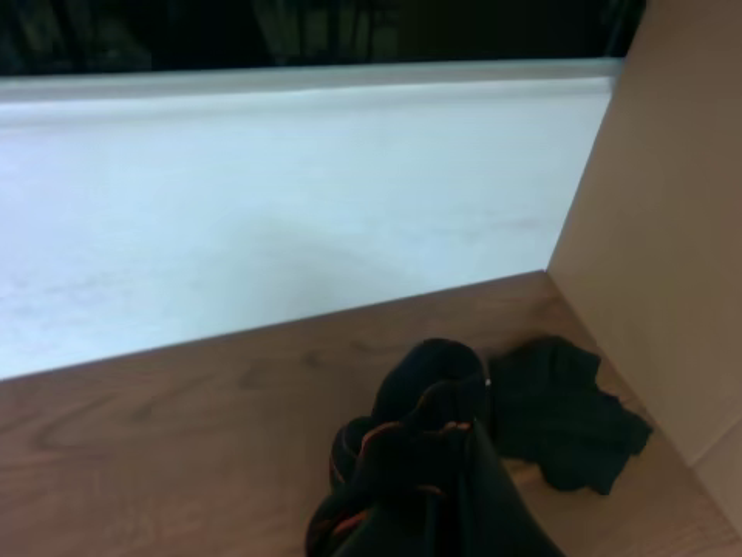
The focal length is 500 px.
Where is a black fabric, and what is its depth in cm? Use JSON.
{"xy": [566, 427], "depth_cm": 66.0}
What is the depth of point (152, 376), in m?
0.69
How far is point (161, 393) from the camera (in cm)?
67.6
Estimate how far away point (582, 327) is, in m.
0.87
